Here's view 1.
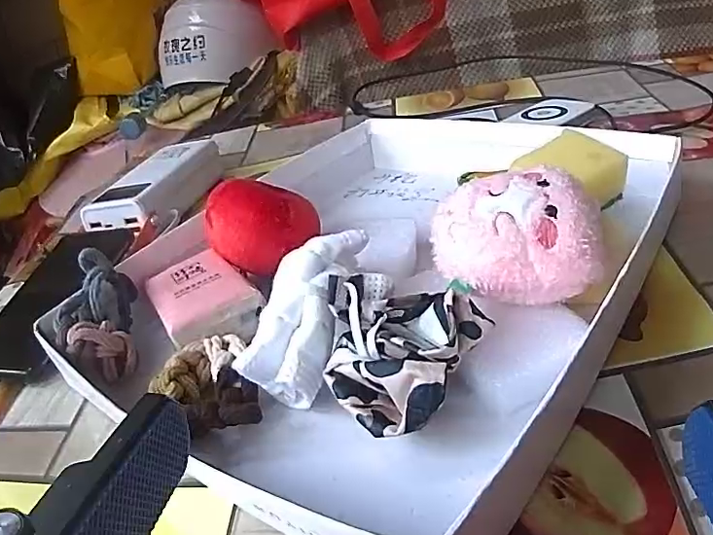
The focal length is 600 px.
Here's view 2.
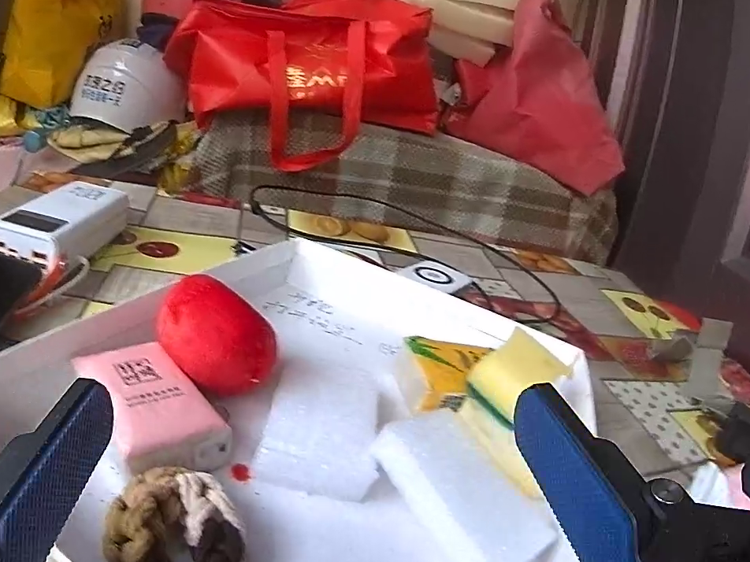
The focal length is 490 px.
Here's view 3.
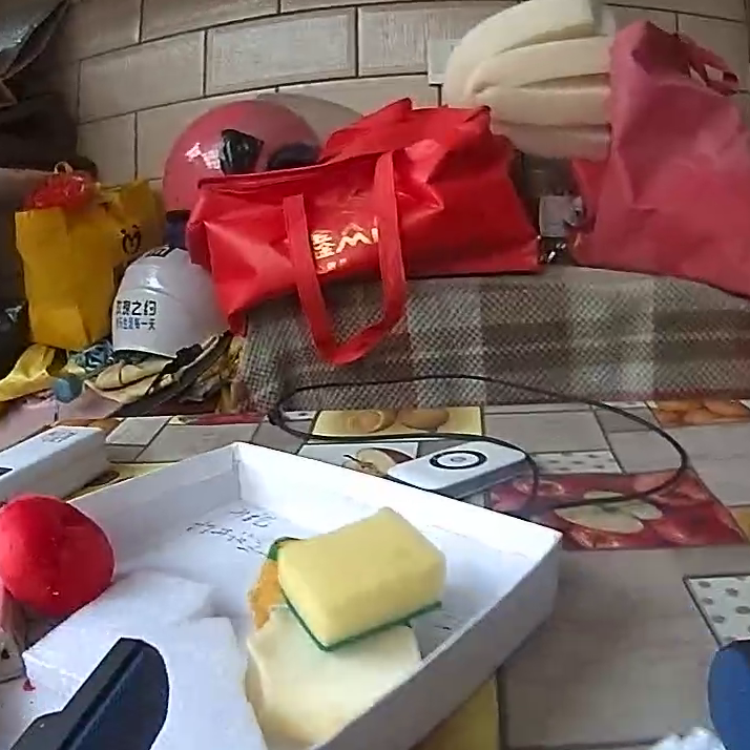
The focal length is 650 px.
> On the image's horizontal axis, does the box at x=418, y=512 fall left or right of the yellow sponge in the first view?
left
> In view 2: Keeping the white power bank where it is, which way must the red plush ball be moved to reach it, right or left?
left
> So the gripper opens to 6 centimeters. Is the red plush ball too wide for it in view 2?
no
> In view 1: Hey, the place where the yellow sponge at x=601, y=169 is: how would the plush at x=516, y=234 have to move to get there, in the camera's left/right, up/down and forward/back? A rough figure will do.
right 5 centimeters, up 3 centimeters, forward 6 centimeters
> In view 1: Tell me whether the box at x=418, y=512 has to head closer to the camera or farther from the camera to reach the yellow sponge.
farther
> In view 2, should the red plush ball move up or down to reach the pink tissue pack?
down
